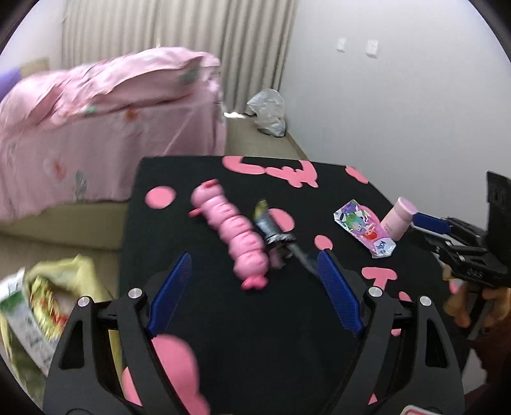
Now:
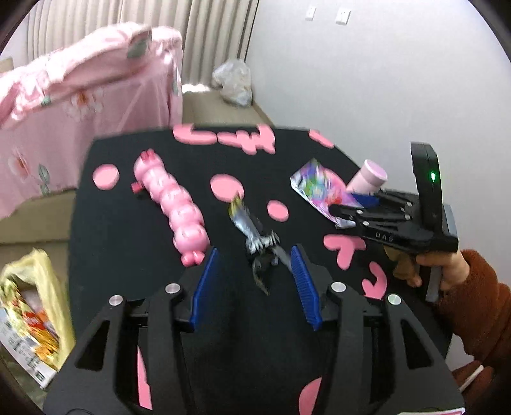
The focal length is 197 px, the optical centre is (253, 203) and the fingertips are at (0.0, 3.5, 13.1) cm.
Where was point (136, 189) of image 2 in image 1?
[193, 214]
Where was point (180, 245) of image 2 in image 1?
[243, 270]
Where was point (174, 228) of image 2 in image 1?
[236, 255]
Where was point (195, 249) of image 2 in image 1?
[259, 275]
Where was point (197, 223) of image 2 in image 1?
[261, 252]
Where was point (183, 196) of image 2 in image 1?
[246, 226]
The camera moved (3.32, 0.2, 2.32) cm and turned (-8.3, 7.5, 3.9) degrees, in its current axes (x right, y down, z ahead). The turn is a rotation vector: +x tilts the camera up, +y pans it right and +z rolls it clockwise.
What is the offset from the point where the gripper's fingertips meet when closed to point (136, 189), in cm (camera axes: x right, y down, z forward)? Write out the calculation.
Match in image 1: (193, 214)
Lens distortion: too large to triangulate
Estimated depth: about 19.6 cm
Right of the camera: about -13.3 cm
Down from the camera: about -1.6 cm
Offset = (right, down, depth) - fingertips = (-13.3, -1.6, 19.6) - (0.0, 3.5, 13.1) = (-13.3, -5.1, 6.5) cm
Between the fingers? no
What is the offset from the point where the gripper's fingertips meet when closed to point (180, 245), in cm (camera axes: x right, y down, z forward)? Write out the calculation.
Match in image 1: (243, 270)
Lens distortion: too large to triangulate
Estimated depth: about 15.9 cm
Right of the camera: about -6.2 cm
Down from the camera: about 3.6 cm
Offset = (right, down, depth) - fingertips = (-6.2, 3.6, 15.9) - (0.0, 3.5, 13.1) = (-6.2, 0.1, 2.8) cm
Between the fingers? no
